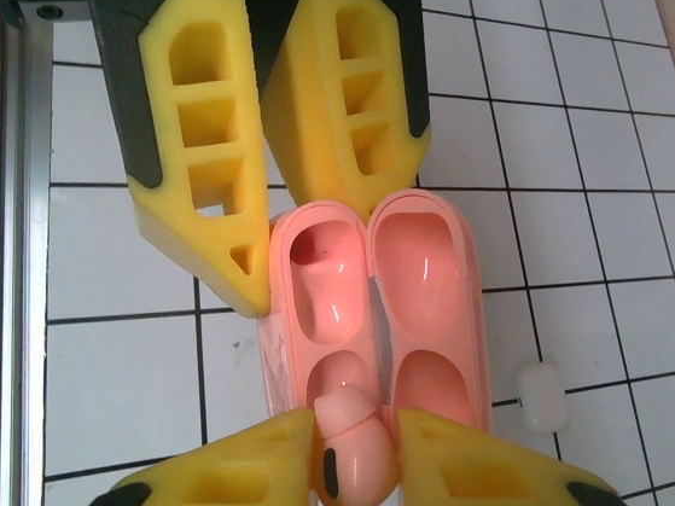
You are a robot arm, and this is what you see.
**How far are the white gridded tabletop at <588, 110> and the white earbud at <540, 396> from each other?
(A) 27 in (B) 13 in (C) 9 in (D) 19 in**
(B) 13 in

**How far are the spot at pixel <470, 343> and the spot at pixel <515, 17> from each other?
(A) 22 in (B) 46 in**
(A) 22 in

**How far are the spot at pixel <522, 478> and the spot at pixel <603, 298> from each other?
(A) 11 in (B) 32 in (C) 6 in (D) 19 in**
(D) 19 in

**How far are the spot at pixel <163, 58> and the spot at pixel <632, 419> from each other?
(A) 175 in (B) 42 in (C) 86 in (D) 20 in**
(D) 20 in

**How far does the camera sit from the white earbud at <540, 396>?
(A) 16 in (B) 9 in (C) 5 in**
(A) 16 in

